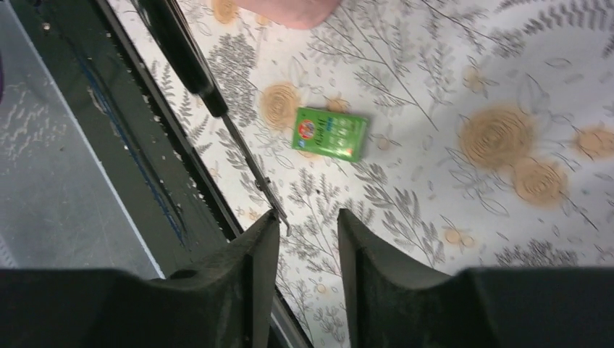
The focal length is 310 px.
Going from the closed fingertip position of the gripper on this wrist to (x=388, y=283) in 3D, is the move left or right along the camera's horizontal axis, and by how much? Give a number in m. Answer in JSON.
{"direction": "right", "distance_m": 0.017}

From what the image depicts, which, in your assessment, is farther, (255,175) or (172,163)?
(172,163)

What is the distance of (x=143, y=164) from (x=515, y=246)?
0.38m

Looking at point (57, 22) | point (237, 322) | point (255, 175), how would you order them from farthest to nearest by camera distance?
point (57, 22) > point (255, 175) > point (237, 322)

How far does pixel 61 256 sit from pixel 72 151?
0.18 meters

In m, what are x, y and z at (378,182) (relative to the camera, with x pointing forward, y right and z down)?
(0.257, 0.056, 0.004)

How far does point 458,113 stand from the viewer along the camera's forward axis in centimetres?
22.4

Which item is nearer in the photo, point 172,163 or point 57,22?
point 172,163

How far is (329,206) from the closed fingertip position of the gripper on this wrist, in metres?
0.13

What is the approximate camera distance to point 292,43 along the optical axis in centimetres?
26.6

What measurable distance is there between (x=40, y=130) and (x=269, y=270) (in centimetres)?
49.8

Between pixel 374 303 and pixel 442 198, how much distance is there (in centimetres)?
18.9

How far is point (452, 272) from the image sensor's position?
24.5cm

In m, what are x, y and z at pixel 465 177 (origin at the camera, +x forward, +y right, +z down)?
(0.230, 0.114, 0.000)

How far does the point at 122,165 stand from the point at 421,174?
0.35 m

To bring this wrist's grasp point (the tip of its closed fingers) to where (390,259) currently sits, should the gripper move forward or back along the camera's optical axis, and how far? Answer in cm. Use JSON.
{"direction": "back", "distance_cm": 6.4}

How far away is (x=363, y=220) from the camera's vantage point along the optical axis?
0.879ft

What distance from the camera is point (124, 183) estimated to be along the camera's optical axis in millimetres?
384

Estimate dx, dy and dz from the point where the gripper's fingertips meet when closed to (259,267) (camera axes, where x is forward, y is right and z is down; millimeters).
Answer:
(-50, -15, 10)

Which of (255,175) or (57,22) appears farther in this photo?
(57,22)

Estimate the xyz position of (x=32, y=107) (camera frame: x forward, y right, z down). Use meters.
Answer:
(0.437, -0.391, -0.099)

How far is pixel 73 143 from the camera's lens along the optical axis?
41.2cm

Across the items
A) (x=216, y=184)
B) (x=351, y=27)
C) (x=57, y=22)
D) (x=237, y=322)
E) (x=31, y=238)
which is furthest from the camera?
(x=31, y=238)

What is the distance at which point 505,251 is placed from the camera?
227 millimetres

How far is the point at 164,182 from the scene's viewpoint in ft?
1.17

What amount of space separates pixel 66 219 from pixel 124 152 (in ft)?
0.59

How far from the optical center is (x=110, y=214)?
0.41 metres
